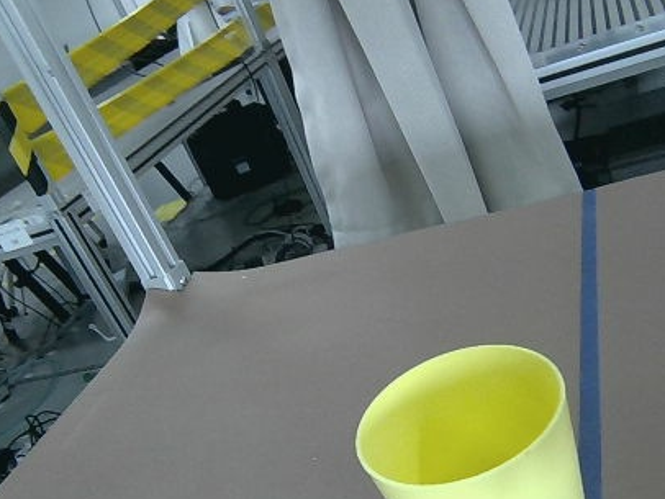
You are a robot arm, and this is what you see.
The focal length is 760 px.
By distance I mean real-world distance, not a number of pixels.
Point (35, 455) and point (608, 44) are 892 mm apart.
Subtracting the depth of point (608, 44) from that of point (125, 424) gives -519 mm.
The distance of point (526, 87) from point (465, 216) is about 199 mm.
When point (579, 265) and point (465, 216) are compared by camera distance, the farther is point (465, 216).
